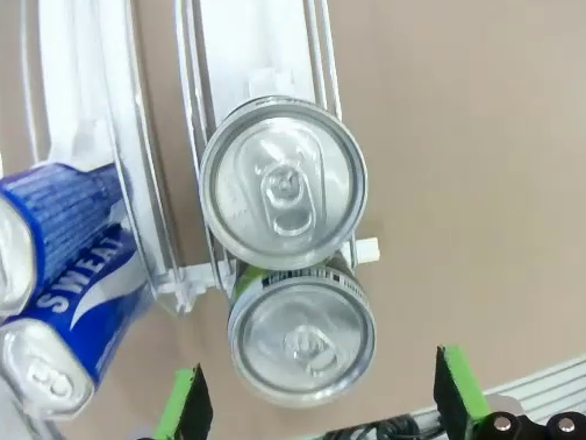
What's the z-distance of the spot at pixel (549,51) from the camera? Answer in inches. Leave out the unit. 11
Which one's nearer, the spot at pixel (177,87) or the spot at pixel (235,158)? spot at pixel (235,158)
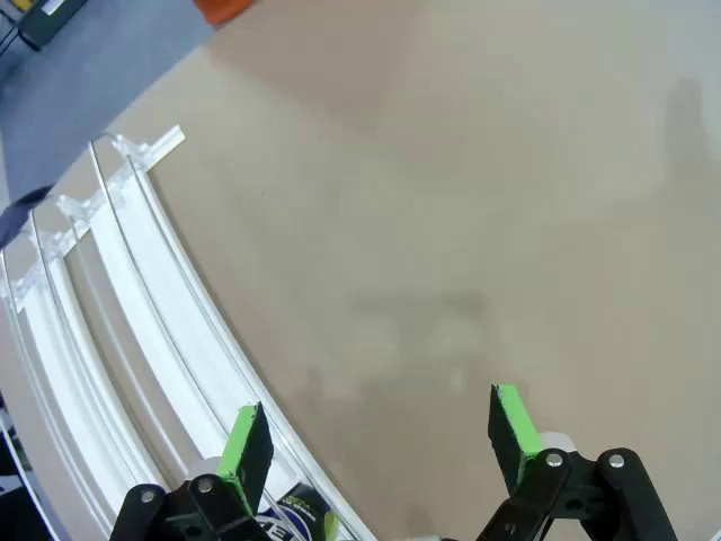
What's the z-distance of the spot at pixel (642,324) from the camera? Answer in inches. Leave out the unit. 9
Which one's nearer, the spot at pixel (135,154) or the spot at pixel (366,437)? spot at pixel (366,437)
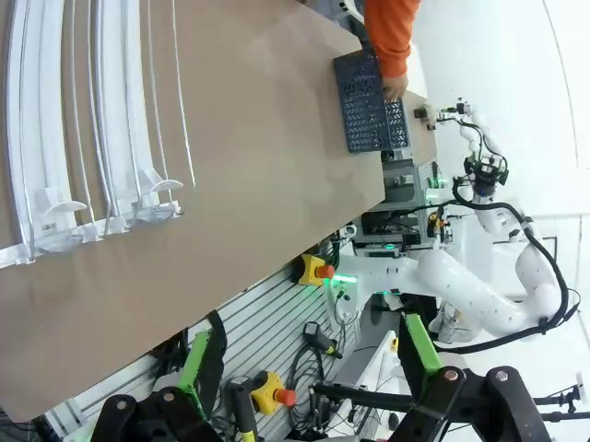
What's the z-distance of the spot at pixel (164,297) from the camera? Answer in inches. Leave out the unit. 16
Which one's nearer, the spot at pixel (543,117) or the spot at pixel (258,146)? spot at pixel (258,146)
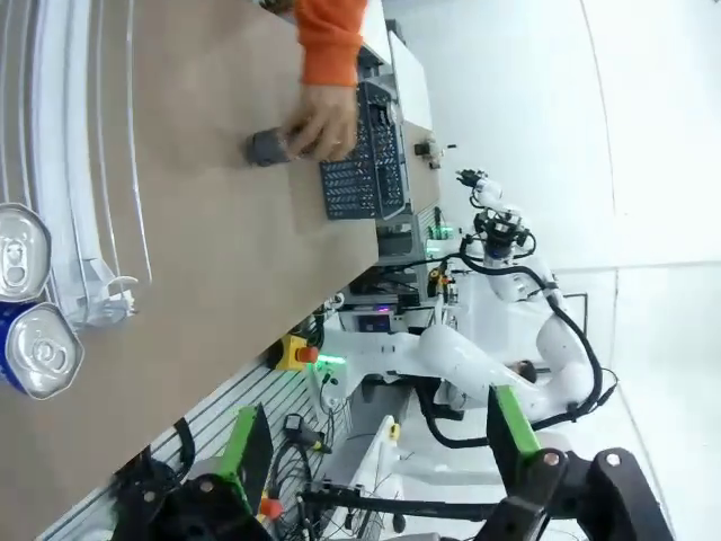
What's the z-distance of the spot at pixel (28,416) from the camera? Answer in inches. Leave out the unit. 10
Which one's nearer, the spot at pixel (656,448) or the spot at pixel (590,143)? spot at pixel (656,448)
